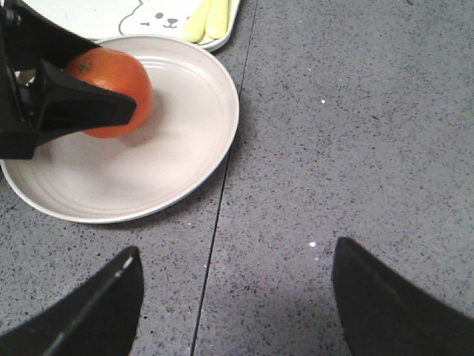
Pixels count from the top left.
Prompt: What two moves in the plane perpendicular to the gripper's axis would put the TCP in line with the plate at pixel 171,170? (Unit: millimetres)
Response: To line the gripper up with the plate at pixel 171,170 in its own frame, it should move 54 mm left and 35 mm down.

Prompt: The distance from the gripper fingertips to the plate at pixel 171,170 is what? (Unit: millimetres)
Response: The fingertips are 193 mm from the plate at pixel 171,170.

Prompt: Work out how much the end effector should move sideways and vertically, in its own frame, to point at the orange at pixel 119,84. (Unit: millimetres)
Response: The sideways and vertical offset from the gripper's axis to the orange at pixel 119,84 is 89 mm left and 34 mm up.

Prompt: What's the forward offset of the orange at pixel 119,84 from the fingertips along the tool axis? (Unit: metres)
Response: Something like 0.19 m.

